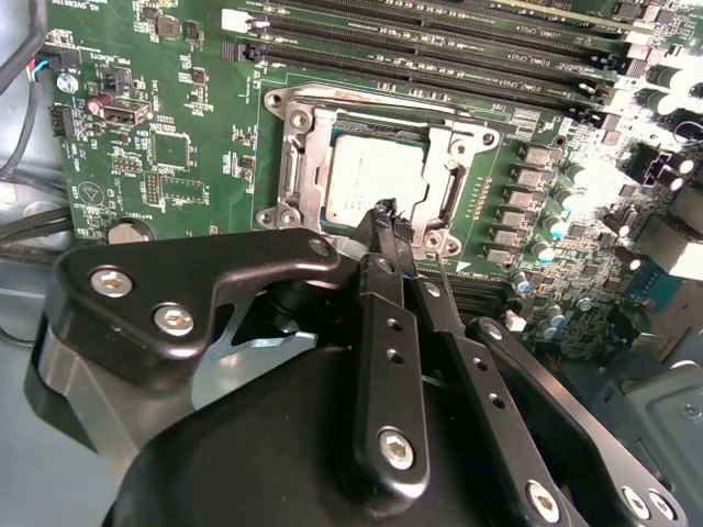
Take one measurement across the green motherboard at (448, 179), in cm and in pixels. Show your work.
Physical size: about 28.0 cm
Edges: (67, 179), (683, 179)
Size in pixels = 683 - 67 = 616 px
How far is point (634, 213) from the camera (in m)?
0.20
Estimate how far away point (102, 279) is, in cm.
7.3
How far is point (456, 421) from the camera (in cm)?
8.3
